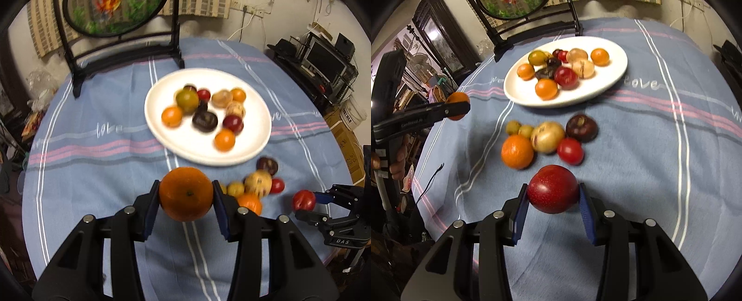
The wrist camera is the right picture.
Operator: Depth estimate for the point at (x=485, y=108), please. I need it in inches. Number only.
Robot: 12
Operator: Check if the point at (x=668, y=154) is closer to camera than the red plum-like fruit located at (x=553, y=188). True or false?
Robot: False
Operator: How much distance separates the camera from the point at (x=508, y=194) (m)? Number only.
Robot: 0.18
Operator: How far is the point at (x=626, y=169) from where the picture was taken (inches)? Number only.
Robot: 6
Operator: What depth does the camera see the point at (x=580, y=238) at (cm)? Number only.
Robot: 13
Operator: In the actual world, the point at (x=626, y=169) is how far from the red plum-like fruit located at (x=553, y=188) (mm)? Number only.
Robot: 96
